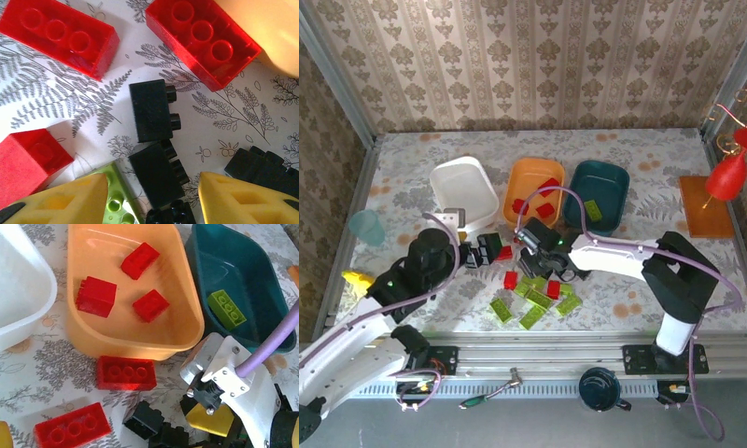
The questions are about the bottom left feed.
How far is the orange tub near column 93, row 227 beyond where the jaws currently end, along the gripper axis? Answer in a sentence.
In the pointing direction, the distance still to close between the jaws and the orange tub near column 93, row 227 is 38.3 centimeters.
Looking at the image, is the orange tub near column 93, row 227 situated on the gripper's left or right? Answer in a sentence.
Relative to the end effector, the orange tub near column 93, row 227 falls on the left.
